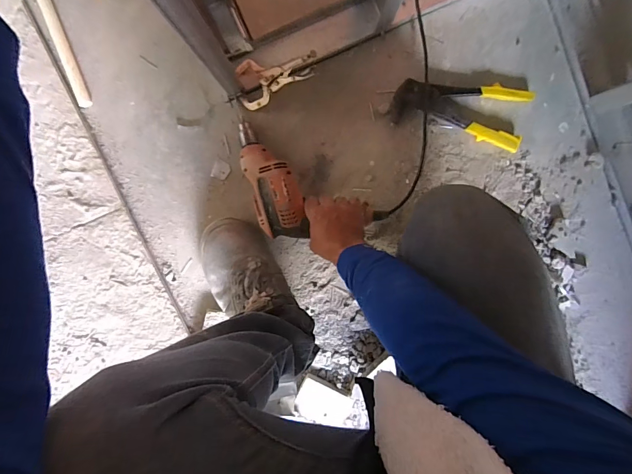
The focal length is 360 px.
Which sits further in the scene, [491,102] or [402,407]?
[491,102]

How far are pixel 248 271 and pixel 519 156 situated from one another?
0.541 meters

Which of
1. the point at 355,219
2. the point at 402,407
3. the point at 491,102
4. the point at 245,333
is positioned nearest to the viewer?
the point at 402,407

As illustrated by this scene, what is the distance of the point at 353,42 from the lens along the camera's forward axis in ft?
2.174

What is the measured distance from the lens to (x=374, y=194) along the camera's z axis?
676 millimetres

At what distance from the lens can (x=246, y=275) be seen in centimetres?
61.9

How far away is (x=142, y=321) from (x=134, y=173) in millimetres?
271

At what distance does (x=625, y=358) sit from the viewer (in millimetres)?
737

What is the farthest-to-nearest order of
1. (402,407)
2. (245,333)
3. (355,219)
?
1. (355,219)
2. (245,333)
3. (402,407)

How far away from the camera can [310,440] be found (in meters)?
0.309

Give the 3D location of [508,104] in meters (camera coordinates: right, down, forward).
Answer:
(0.353, -0.244, 0.658)

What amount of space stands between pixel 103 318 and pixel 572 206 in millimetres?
900

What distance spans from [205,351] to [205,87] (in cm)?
50.6

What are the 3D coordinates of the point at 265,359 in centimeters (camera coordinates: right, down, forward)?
(-5.6, 13.5, 40.4)

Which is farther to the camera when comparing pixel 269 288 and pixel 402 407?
pixel 269 288

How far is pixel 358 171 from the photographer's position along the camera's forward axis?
67.7 cm

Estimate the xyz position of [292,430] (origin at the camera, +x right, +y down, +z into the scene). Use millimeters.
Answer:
(-19, 160, 302)

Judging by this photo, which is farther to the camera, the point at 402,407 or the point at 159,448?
the point at 402,407

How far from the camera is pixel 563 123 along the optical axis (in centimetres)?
67.0

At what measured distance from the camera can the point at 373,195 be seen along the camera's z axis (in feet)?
2.218

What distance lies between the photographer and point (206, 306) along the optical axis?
0.697m

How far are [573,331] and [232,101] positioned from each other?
802 mm

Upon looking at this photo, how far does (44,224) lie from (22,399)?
1.892 feet
